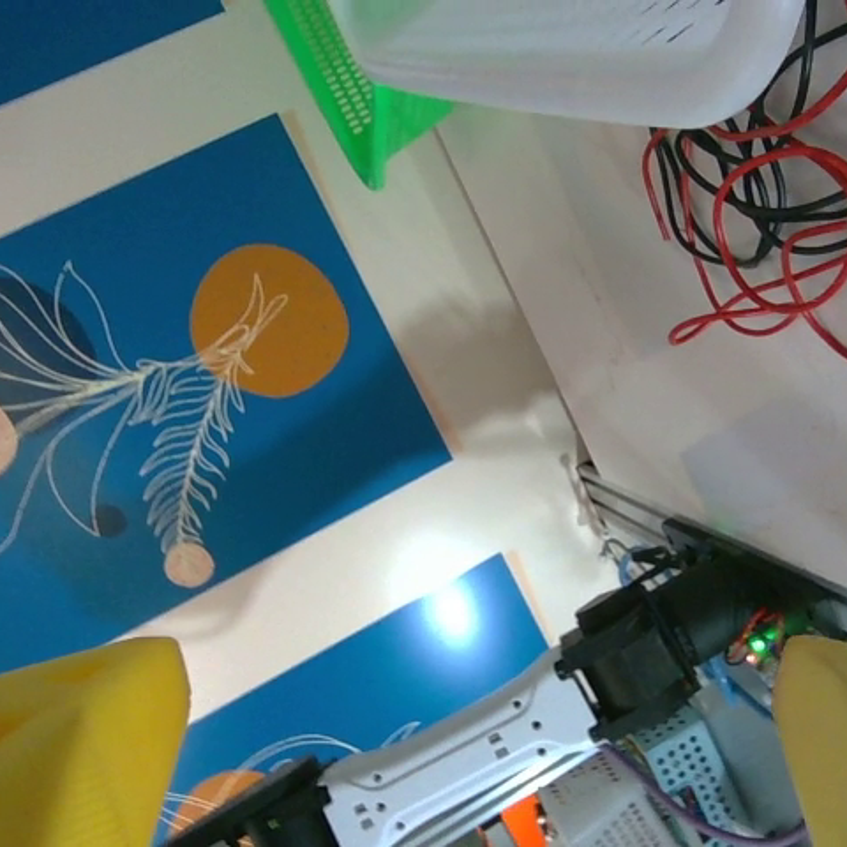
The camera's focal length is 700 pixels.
1. How far is the green basket at (374, 119) laterally from where the fingertips are?
Left 6.9 cm.
2. How far is the white basket at (648, 62) laterally from where the fingertips are?
Right 3.7 cm.
3. Along the gripper's forward direction, how far do the fingertips have left to the white basket at (648, 62)?
10.5 cm.
4. Vertically, in the gripper's view, how far is the green basket at (374, 119) from the jaws' center line?
Up 4.7 cm.
5. Vertically, in the gripper's view, how far is the white basket at (648, 62) from the jaws' center line?
Up 7.5 cm.
